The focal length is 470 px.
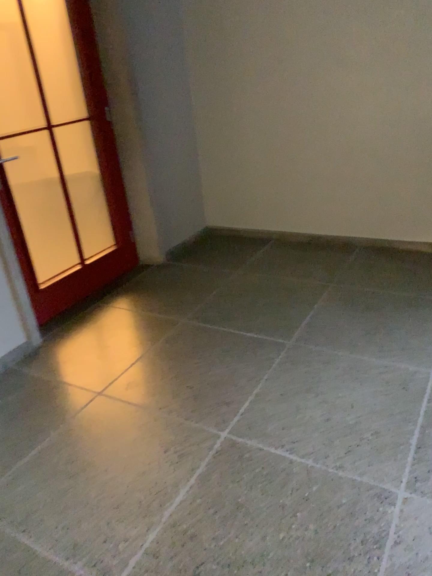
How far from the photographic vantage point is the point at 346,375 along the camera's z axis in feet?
7.14

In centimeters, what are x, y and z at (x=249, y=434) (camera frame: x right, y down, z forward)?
(14, 61, 190)

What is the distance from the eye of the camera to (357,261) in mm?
3299

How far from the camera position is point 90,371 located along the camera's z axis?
7.86 ft

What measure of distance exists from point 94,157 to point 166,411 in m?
1.85

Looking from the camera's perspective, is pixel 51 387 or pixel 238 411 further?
pixel 51 387

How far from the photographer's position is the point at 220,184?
391 centimetres

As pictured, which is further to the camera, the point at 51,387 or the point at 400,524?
the point at 51,387

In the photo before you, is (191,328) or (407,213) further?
(407,213)

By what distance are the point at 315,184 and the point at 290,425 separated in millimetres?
2106

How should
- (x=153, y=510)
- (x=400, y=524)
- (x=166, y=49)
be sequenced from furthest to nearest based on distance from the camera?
(x=166, y=49)
(x=153, y=510)
(x=400, y=524)

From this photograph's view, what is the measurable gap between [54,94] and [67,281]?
1.14 meters

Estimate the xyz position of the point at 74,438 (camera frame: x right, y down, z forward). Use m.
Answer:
(-0.58, 0.65, 1.96)

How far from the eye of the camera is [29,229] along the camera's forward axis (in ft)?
9.06

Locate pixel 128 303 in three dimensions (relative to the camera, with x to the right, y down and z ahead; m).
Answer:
(-0.56, 0.14, 3.05)

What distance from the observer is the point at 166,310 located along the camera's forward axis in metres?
2.92

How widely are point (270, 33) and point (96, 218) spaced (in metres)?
1.73

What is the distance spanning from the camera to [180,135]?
3754mm

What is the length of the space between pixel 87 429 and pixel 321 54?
2.71 meters

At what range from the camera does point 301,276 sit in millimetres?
3174

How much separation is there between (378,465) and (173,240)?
254cm

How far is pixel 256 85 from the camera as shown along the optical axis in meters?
3.42

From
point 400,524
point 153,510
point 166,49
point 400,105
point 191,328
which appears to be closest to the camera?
point 400,524
